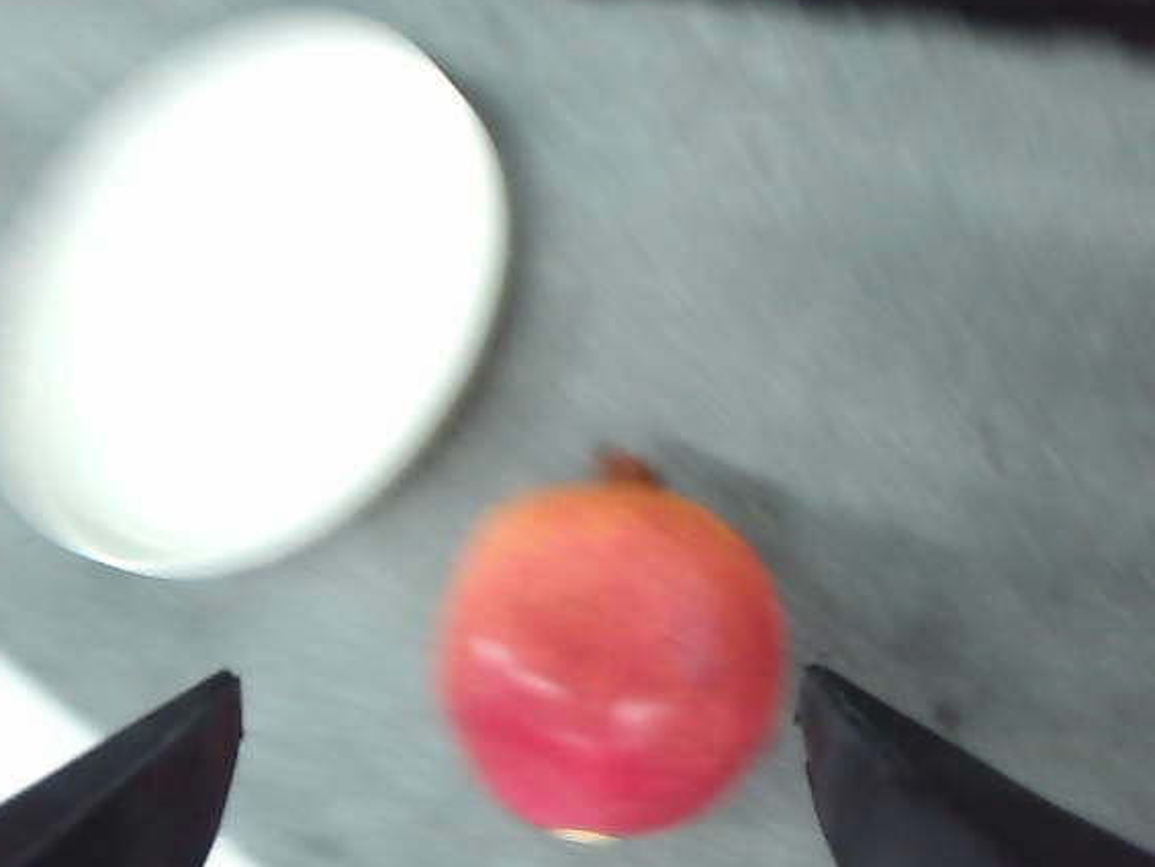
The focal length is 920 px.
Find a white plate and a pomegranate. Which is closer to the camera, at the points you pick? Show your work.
White plate: pixel (246, 287), depth ≈ 33.9 cm
Pomegranate: pixel (612, 661), depth ≈ 17.6 cm
Compare the depths: 17.6 < 33.9
Answer: pomegranate
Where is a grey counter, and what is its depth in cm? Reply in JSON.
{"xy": [910, 336], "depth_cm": 24.0}
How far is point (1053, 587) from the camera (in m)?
0.213
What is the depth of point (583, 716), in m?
0.175
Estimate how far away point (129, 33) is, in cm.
41.1
